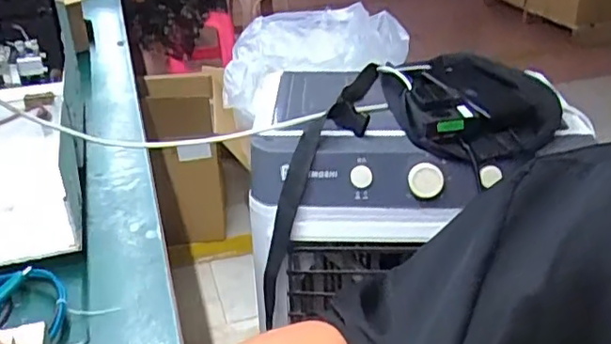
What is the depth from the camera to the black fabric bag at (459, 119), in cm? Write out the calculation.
Opposite edges: (378, 70), (553, 137)
Real span parallel to the image plane ≈ 24.4 cm
Span in the image = sqrt((553 - 378)^2 + (137 - 70)^2) = 187 px
Focal length ≈ 610 px
Depth = focal length * real span / span in the image = 610 * 24.4 / 187 = 79.6 cm
